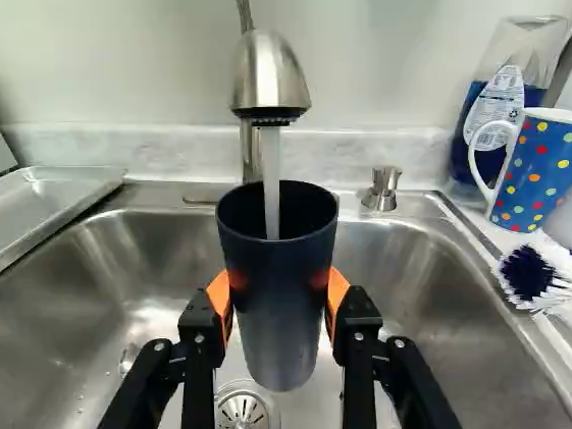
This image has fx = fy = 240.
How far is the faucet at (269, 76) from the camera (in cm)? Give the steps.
Real size ≈ 4.1 cm
Endpoints: (233, 82), (302, 71)
Size in the image = √((302 - 233)² + (82 - 71)²) = 70 px
Depth = focal length · real size / size in the image = 240 · 4.1 / 70 = 14.1 cm
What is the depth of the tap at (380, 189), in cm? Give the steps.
Real size ≈ 6.4 cm
Endpoints: (377, 209), (384, 166)
Size in the image = √((384 - 377)² + (209 - 166)²) = 44 px
Depth = focal length · real size / size in the image = 240 · 6.4 / 44 = 34.9 cm
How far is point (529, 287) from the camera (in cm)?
21.1
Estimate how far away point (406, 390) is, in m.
0.104
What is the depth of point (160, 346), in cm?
12.0
